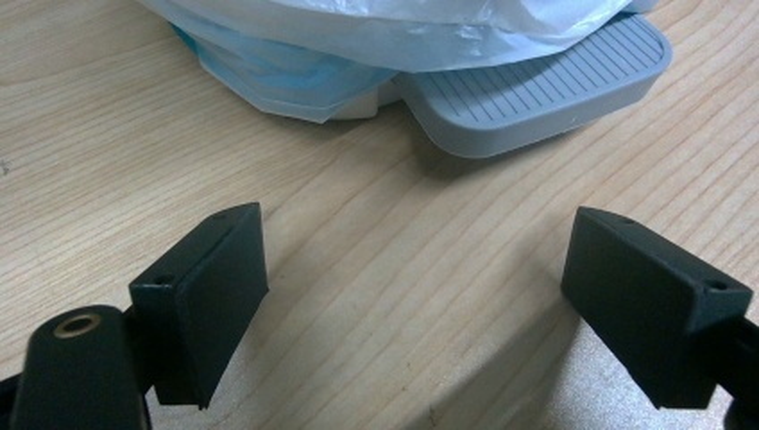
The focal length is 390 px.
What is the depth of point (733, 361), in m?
0.059
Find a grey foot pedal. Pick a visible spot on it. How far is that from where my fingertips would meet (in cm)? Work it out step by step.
Where the fingertips would meet: pixel (412, 241), depth: about 11.4 cm
Grey foot pedal: pixel (489, 110), depth: about 9.1 cm
Forward = object depth - fingertip depth = 9.1 - 11.4 = -2.3 cm
Right of the fingertips: about 1.6 cm
Down from the fingertips: about -3.2 cm
Straight-line distance = sqrt(forward^2 + right^2 + down^2) = sqrt((-2.3)^2 + 1.6^2 + (-3.2)^2) = 4.3 cm
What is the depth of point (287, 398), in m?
0.091
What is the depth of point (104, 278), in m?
0.104
